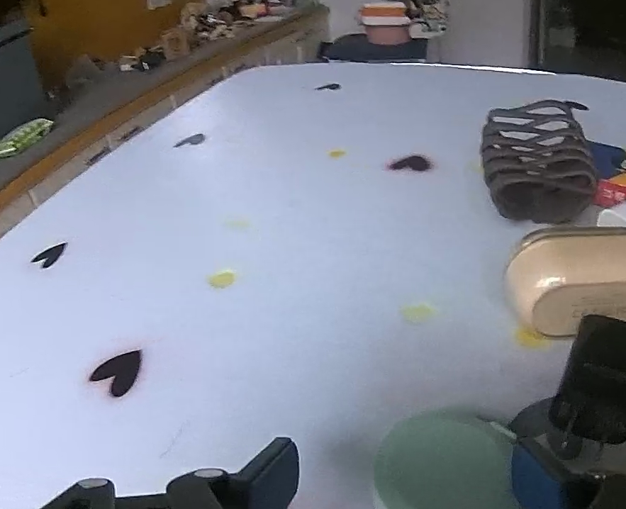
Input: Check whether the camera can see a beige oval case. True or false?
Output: True.
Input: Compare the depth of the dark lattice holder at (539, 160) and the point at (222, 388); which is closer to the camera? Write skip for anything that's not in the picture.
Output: The point at (222, 388).
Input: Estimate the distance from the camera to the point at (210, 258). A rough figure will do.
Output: Around 30 cm.
